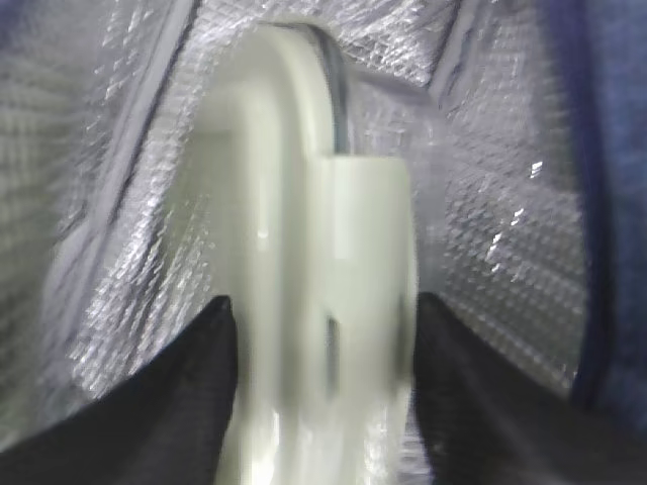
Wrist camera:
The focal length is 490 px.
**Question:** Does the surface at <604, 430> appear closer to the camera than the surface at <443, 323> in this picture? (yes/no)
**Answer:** Yes

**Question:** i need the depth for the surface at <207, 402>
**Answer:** Roughly 9.2cm

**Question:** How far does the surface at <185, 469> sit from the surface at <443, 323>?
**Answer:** Roughly 5.3cm

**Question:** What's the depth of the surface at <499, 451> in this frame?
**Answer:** Roughly 6.5cm

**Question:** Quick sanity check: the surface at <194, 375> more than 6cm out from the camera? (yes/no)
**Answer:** Yes

